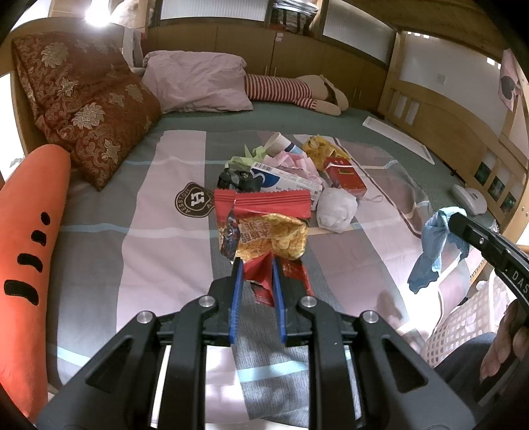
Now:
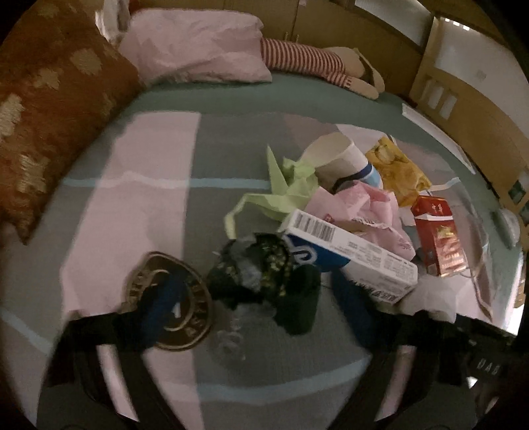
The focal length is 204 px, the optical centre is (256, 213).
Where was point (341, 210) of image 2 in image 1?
[276, 162]
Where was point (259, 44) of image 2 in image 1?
[243, 80]
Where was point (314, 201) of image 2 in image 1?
[265, 161]
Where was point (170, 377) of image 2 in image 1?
[196, 228]
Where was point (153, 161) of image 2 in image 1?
[183, 154]
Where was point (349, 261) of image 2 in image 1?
[279, 178]
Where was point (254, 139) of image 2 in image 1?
[238, 144]
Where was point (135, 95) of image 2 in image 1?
[158, 118]
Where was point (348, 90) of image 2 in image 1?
[314, 111]
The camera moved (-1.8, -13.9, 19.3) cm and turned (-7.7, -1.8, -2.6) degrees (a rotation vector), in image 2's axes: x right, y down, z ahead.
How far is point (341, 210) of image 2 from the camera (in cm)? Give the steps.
Match in image 1: (276, 162)
Lens distortion: too large to triangulate
Depth by eye ≈ 15.9 cm
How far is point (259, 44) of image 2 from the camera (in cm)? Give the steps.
Match in image 1: (243, 80)
Lens distortion: too large to triangulate
Depth by eye ≈ 53.5 cm
